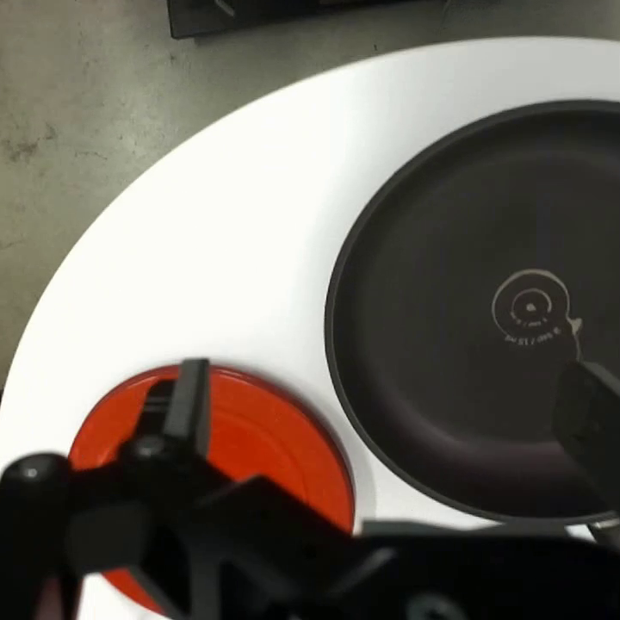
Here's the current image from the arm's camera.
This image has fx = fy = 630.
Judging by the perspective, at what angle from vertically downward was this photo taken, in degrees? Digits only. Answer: 16
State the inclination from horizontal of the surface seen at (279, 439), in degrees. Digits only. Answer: 22
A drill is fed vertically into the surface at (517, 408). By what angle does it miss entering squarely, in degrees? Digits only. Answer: 3
